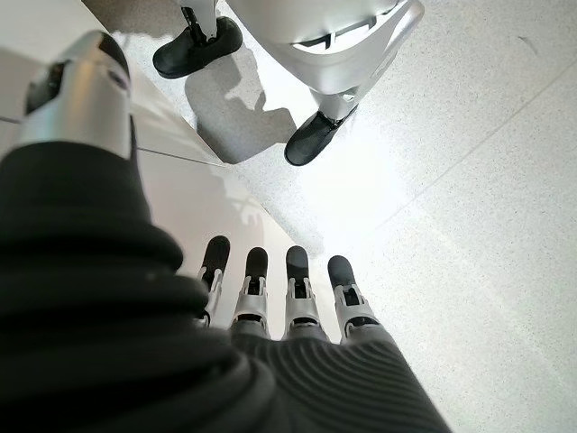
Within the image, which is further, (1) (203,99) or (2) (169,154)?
(1) (203,99)

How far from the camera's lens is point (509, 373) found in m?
0.55

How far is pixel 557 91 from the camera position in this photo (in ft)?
1.78

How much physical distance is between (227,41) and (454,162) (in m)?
0.49

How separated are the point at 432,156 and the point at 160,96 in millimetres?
499

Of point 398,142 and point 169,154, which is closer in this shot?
point 169,154

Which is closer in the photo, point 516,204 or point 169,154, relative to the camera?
point 169,154

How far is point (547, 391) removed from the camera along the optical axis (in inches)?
21.71

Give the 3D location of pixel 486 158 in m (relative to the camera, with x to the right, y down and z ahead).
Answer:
(0.412, -0.078, 0.554)

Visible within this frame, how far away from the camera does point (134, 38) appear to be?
0.54 meters

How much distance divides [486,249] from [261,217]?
1.533ft

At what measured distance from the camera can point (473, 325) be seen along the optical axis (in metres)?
0.56

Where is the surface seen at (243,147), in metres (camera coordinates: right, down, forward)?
(-0.053, -0.104, 0.563)

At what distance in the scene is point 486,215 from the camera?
564mm

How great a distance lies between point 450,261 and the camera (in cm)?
57.0

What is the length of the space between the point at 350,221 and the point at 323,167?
0.398 ft

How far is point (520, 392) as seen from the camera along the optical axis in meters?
0.55

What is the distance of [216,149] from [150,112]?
25.4 centimetres

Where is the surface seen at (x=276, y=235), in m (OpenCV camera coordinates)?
(0.009, 0.052, 0.396)

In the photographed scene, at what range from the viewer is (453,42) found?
0.54m

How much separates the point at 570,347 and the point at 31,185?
0.87 meters
